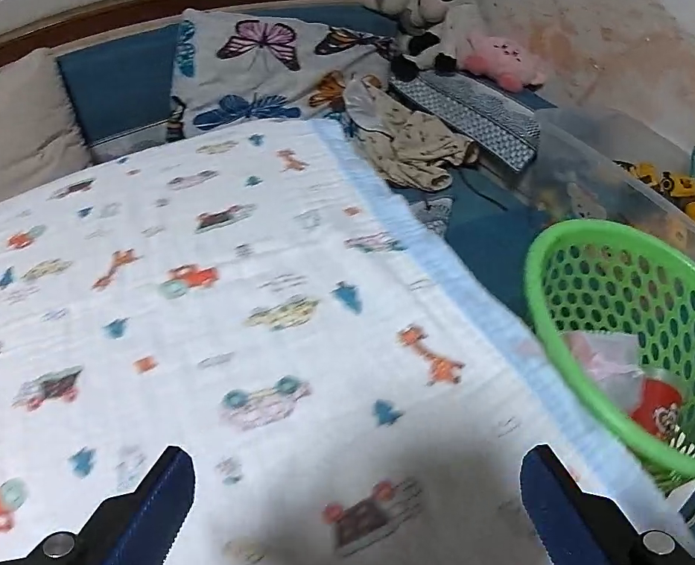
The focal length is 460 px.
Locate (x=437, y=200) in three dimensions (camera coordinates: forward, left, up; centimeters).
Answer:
(97.0, -19.3, 17.8)

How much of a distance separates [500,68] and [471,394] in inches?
42.00

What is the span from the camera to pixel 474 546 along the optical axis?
7.72 inches

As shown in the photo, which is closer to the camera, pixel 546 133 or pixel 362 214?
pixel 362 214

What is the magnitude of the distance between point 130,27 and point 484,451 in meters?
1.437

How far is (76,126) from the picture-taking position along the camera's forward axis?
974 mm

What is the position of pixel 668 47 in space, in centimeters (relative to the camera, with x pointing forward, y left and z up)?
(71.8, -68.5, 53.3)

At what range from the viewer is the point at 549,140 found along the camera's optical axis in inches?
31.87

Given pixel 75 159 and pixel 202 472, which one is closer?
pixel 202 472

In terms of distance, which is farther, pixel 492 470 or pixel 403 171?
pixel 403 171

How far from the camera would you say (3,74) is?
31.29 inches

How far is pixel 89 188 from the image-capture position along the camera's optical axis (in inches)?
17.65

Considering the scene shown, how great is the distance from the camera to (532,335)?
11.78 inches

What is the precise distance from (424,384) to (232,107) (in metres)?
0.991

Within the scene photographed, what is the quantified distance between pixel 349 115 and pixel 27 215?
0.834 meters

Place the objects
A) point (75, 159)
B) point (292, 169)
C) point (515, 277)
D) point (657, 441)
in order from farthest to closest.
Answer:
1. point (75, 159)
2. point (515, 277)
3. point (292, 169)
4. point (657, 441)

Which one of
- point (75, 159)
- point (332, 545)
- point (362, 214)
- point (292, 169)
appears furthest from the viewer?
point (75, 159)

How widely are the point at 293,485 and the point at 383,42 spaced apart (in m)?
1.283

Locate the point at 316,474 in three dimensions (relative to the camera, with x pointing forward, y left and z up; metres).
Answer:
(0.227, 0.016, -0.101)

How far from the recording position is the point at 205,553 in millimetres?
190

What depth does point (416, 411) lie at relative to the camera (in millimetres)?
258

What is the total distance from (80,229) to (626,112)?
109.5cm

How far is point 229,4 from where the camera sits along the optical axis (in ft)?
4.178
